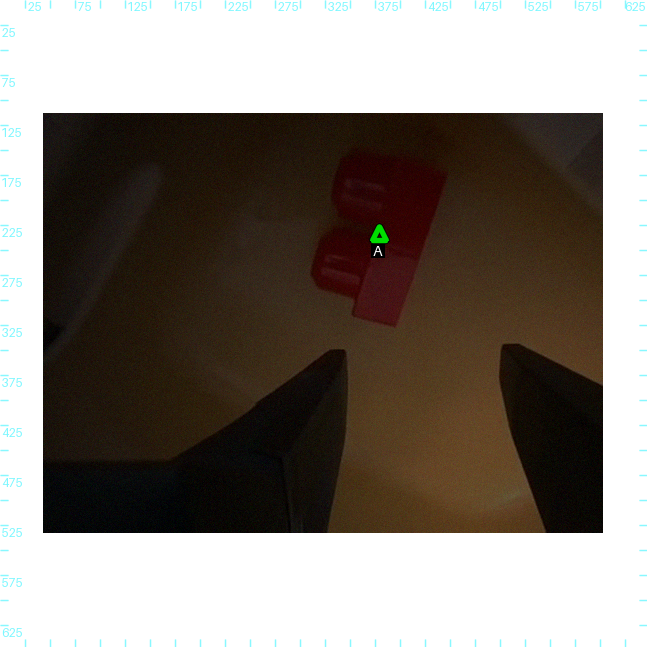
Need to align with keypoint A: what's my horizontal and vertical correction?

0.9cm to the left, 2.2cm up

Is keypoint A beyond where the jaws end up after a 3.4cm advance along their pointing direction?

yes

